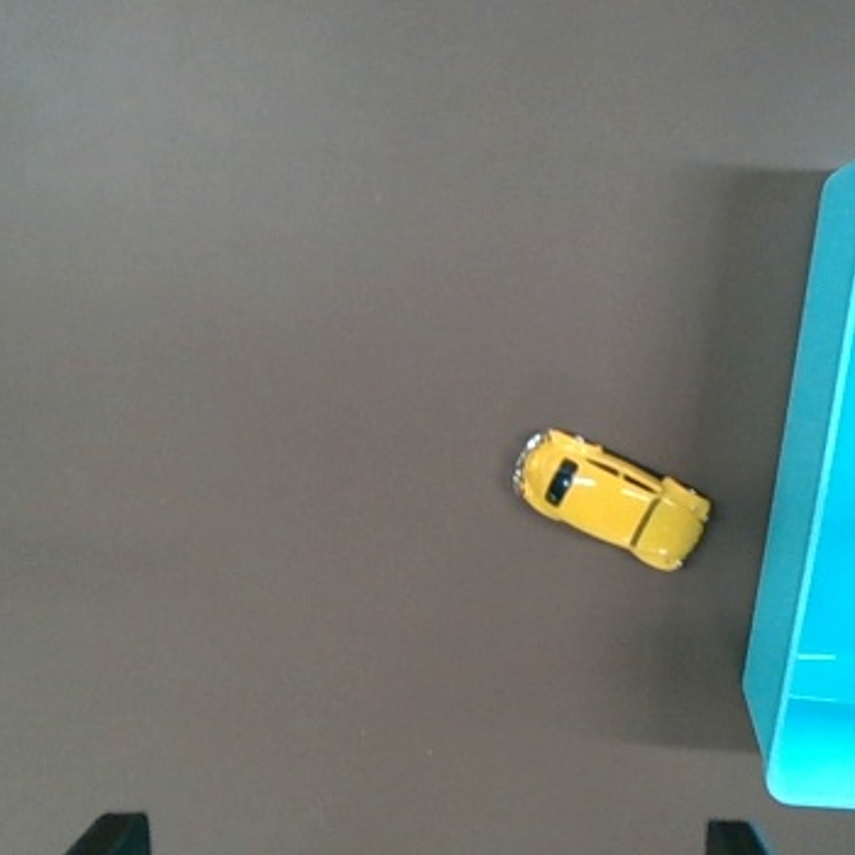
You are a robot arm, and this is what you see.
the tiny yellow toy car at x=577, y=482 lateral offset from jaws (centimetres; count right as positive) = 6
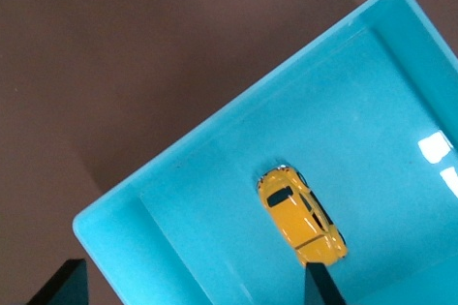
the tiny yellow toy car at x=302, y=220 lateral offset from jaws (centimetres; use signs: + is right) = 8
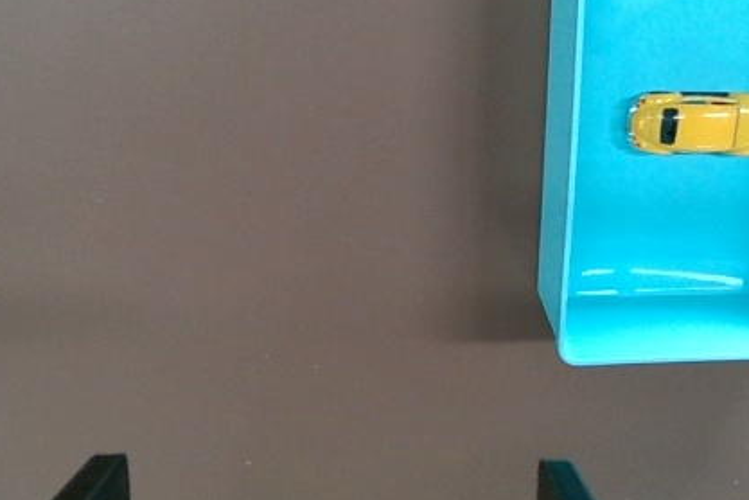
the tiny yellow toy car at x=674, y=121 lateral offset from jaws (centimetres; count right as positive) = 22
